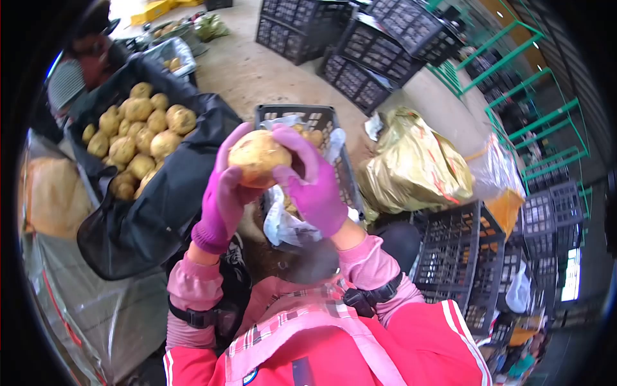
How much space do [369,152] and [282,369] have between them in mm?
1133

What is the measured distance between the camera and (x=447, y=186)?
503 mm

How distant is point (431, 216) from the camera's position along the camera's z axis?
764mm

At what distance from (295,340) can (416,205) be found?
0.660 metres

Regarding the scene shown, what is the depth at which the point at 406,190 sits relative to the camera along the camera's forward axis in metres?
0.629

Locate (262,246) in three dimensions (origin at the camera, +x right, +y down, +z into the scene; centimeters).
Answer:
(-23.1, 16.2, 80.6)

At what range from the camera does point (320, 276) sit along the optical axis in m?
0.807

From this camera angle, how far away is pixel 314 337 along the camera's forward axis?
200mm

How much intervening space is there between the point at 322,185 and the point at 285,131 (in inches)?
3.33

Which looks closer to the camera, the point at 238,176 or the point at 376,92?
the point at 238,176

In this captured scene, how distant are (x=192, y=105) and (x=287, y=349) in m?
0.491

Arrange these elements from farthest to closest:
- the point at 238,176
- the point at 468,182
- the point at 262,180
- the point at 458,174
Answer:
1. the point at 458,174
2. the point at 468,182
3. the point at 262,180
4. the point at 238,176

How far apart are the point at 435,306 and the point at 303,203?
0.266 metres

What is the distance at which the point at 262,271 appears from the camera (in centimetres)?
81.2

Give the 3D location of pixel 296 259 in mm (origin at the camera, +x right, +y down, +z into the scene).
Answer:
(-87, 212, 797)

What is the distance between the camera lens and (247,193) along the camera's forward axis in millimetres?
280

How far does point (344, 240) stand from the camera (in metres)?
0.292

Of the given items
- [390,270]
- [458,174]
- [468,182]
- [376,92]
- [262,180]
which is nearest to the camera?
[262,180]

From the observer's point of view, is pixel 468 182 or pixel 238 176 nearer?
pixel 238 176

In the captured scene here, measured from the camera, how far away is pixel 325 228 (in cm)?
26.7

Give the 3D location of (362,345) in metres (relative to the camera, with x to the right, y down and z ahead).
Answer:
(0.052, 0.158, 0.184)

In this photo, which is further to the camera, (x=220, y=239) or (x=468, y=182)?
(x=468, y=182)

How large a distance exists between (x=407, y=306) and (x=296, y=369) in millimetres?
195
